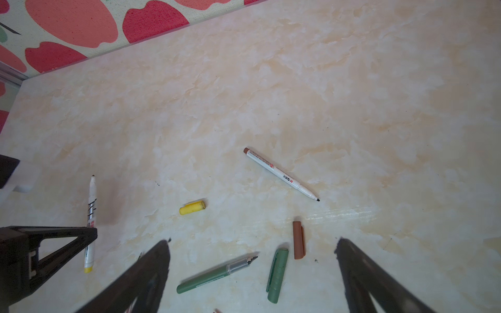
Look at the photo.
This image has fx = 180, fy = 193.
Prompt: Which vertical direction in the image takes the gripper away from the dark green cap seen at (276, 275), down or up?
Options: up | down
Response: up

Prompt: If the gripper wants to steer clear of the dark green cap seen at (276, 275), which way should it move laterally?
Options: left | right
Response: left

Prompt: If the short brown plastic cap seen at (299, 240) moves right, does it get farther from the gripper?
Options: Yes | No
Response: Yes

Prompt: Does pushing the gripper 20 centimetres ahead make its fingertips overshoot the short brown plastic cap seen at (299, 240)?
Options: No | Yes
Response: Yes

